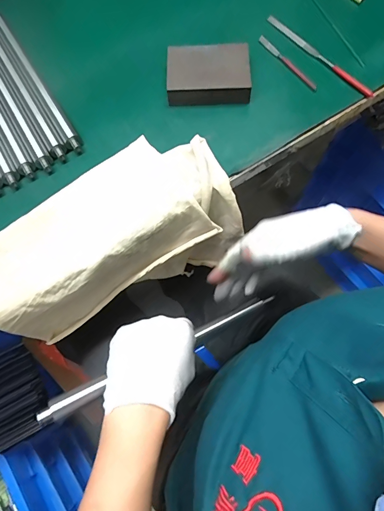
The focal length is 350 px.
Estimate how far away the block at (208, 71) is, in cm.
42.3
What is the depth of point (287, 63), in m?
0.436
